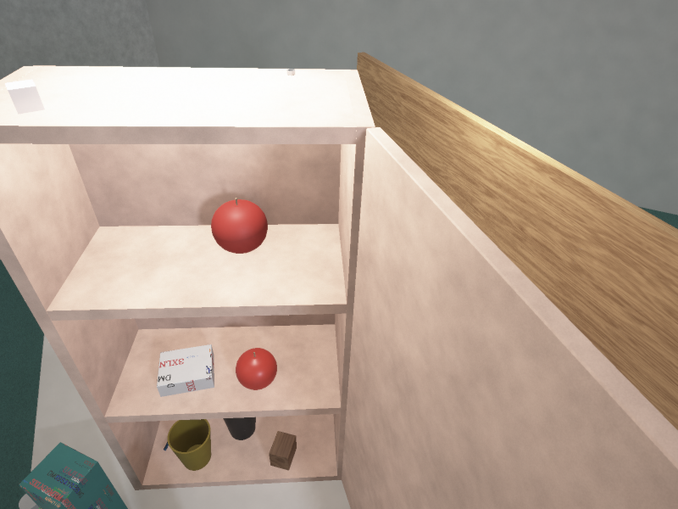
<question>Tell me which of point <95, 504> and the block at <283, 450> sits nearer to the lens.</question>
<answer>point <95, 504></answer>
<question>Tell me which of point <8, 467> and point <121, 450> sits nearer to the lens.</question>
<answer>point <121, 450></answer>
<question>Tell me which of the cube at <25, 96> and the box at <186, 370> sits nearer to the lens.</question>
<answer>cube</answer>
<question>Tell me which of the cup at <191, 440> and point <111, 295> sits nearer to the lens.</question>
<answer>point <111, 295></answer>
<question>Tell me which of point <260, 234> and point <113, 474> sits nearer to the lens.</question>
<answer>point <260, 234></answer>
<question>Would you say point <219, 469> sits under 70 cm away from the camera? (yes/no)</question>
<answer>no</answer>
